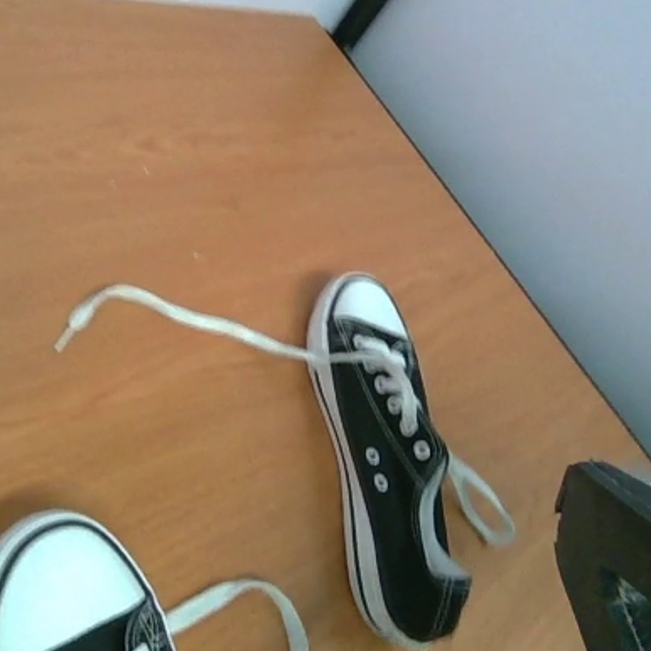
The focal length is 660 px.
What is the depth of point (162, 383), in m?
0.418
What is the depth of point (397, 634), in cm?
37.0
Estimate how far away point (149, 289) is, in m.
0.457
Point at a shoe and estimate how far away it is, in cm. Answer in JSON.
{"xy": [410, 591], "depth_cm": 37.3}
